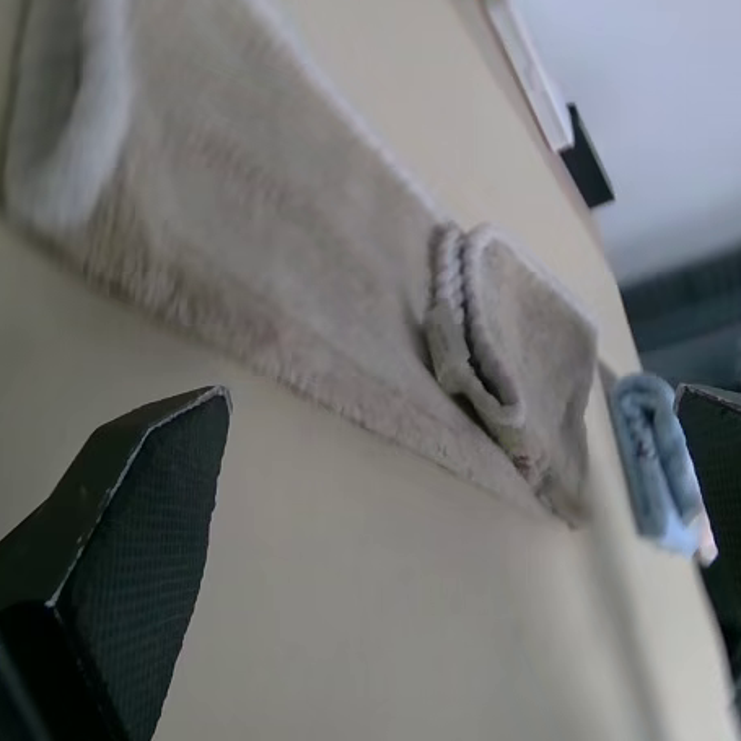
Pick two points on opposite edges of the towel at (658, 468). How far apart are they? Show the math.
Real size ~ 15.5 cm
Opposite edges: (637, 375), (678, 551)
Size in the image = sqrt((678 - 637)**2 + (551 - 375)**2) = 181 px
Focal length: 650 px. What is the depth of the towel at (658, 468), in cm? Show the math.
Distance from the camera = focal length * real size / size in the image = 650 * 15.5 / 181 = 55.7 cm
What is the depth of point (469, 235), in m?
0.29
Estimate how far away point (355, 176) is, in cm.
22.4
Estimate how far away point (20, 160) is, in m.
0.11
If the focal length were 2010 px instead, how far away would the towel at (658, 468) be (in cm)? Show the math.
Distance from the camera = focal length * real size / size in the image = 2010 * 15.5 / 181 = 172.1 cm
